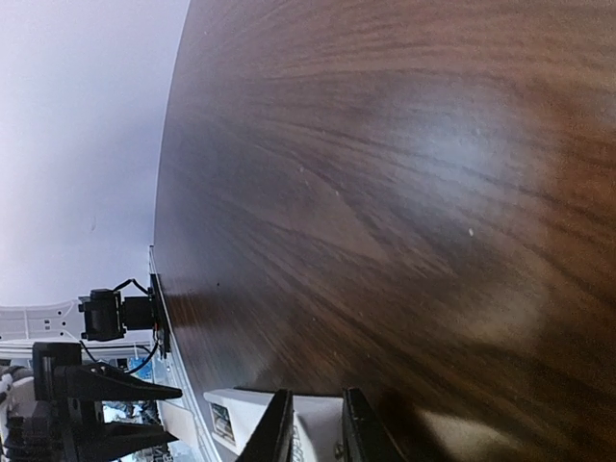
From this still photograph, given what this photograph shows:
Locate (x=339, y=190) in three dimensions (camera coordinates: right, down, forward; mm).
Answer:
(9, -13, 113)

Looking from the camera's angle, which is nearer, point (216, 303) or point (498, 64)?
point (498, 64)

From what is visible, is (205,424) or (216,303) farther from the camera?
(205,424)

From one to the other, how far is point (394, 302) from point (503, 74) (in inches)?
2.66

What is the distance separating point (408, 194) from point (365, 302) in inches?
1.45

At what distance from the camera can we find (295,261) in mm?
137

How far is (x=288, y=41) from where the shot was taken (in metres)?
0.148

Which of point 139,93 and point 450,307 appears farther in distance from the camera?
point 139,93

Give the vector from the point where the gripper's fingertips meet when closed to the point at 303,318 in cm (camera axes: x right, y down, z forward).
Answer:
(-0.5, -1.8, 3.9)

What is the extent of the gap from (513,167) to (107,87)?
2.318 ft

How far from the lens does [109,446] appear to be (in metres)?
0.150

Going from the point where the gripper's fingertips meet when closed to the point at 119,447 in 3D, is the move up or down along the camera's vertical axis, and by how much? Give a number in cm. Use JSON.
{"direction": "down", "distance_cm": 8.8}

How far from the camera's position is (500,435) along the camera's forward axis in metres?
0.057

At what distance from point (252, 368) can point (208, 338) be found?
98 millimetres

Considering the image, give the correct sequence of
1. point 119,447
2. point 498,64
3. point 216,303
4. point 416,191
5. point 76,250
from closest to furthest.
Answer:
point 498,64, point 416,191, point 119,447, point 216,303, point 76,250

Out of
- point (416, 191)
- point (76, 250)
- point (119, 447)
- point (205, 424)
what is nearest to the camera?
point (416, 191)

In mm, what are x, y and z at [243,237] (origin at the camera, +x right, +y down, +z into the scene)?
(-41, 5, 188)

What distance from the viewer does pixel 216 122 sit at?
249 mm

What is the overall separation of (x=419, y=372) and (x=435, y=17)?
0.328 ft

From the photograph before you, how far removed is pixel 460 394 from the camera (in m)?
0.069

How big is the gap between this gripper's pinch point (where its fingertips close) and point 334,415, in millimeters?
7

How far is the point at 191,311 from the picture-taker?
31.5 centimetres

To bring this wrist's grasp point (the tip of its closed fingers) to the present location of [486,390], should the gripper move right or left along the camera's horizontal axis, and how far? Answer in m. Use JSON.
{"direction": "right", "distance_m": 0.039}

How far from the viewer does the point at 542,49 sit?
0.051 meters

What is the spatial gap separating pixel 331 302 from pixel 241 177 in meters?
0.109

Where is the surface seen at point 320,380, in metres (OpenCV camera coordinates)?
(0.003, 0.060, 0.120)

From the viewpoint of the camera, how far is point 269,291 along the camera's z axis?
6.22 inches
